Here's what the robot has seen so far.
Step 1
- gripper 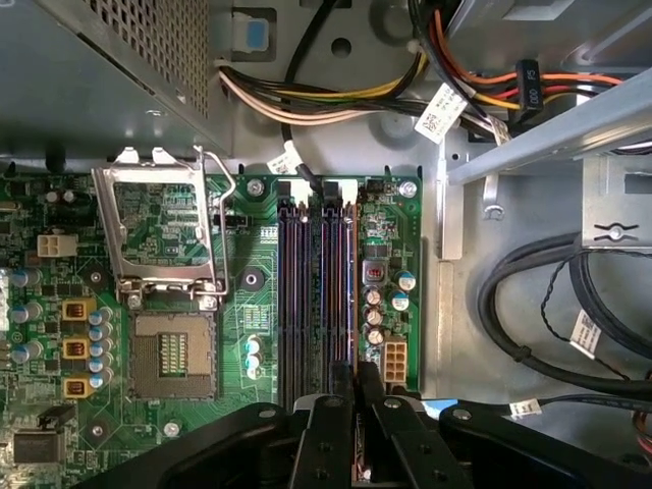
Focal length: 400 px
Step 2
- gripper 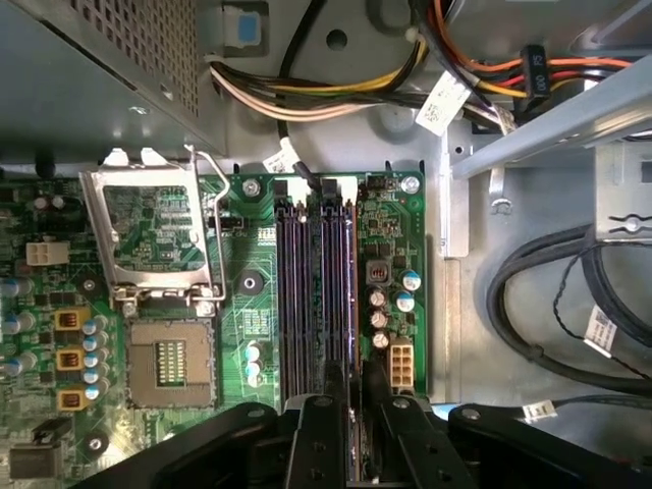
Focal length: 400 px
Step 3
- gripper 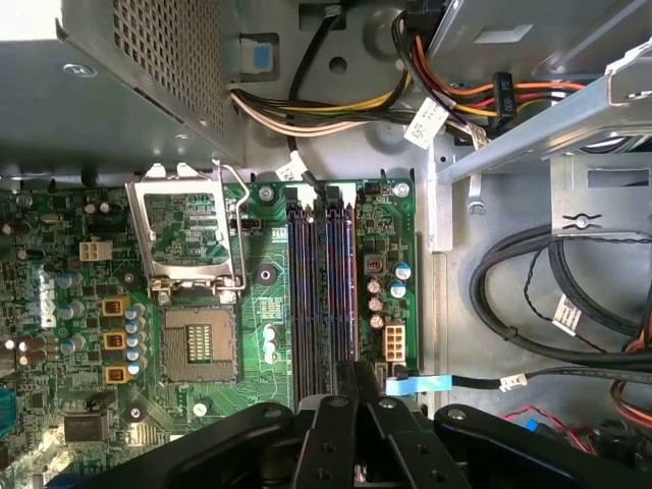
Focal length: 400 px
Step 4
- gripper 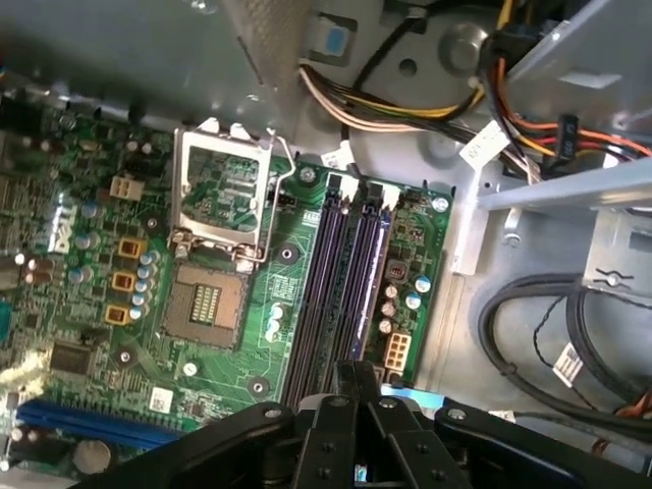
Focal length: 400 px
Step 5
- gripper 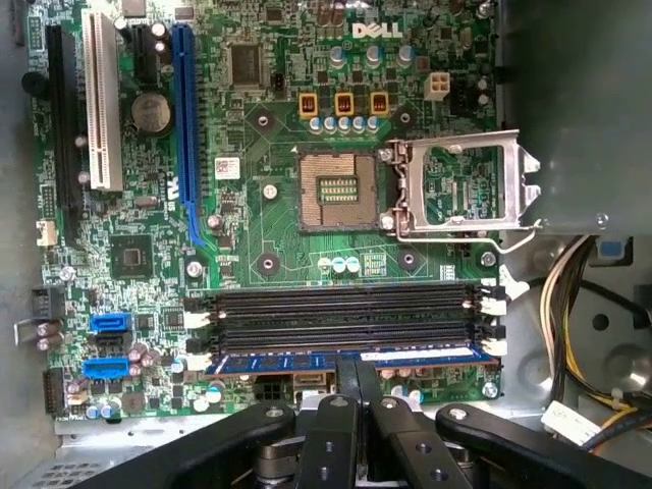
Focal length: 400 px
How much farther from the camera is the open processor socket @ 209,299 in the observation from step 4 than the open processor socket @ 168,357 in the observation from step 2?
3.2 centimetres
